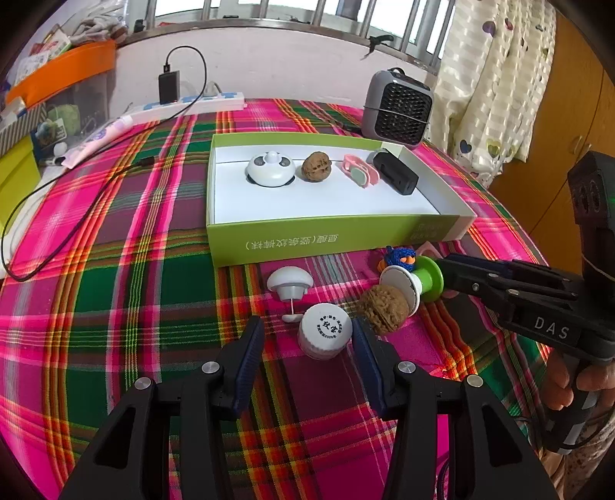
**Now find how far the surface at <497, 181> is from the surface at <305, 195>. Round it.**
106 cm.

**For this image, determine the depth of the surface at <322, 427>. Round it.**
10 cm.

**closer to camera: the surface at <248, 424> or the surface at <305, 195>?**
The surface at <248, 424>.

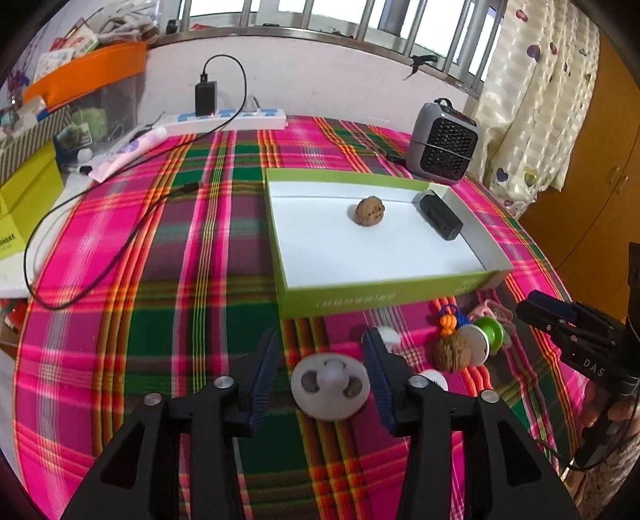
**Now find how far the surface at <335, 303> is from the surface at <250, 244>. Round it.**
9 cm.

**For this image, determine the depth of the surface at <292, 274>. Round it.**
19 cm.

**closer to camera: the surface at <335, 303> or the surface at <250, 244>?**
The surface at <335, 303>.

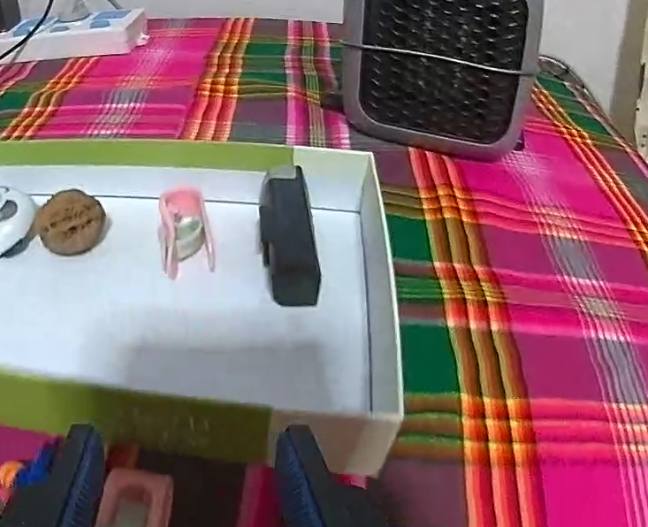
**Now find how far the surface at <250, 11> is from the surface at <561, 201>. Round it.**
43 cm.

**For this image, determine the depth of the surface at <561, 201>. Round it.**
32 cm.

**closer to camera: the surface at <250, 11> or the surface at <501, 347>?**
The surface at <501, 347>.

